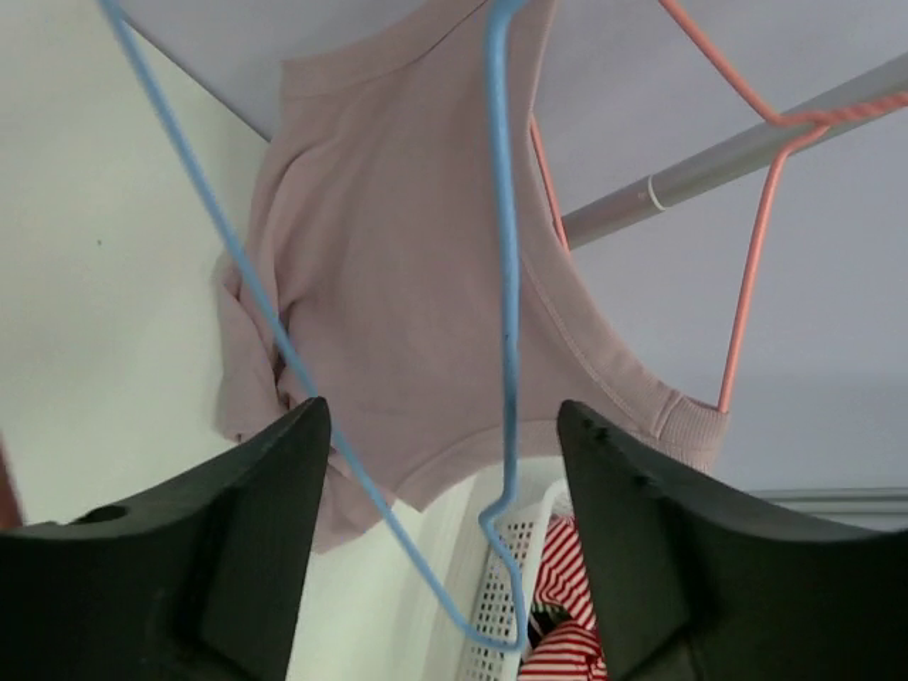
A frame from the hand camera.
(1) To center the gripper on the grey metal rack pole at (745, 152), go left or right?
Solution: That's right.
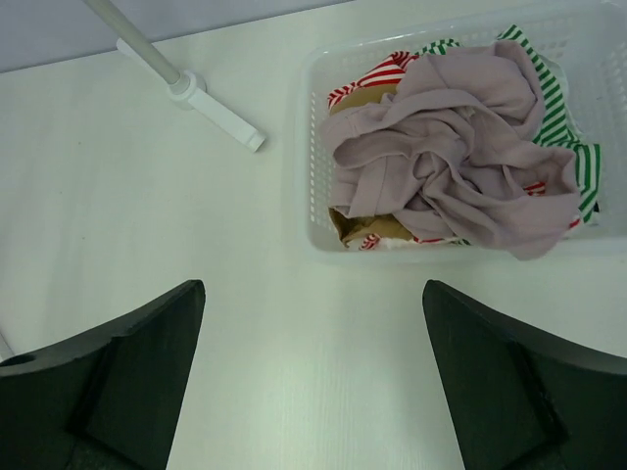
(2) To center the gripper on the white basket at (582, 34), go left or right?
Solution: That's right.
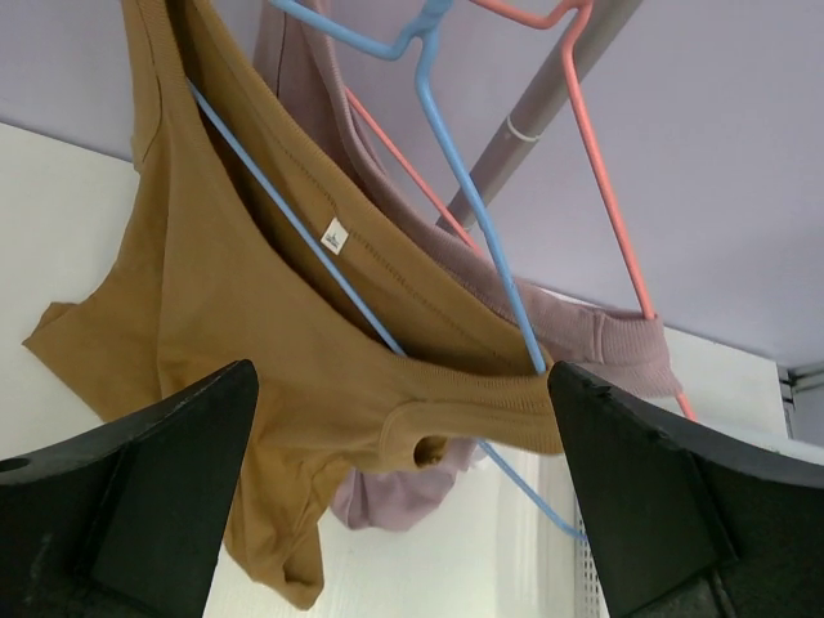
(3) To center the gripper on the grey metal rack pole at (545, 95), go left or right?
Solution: That's right.
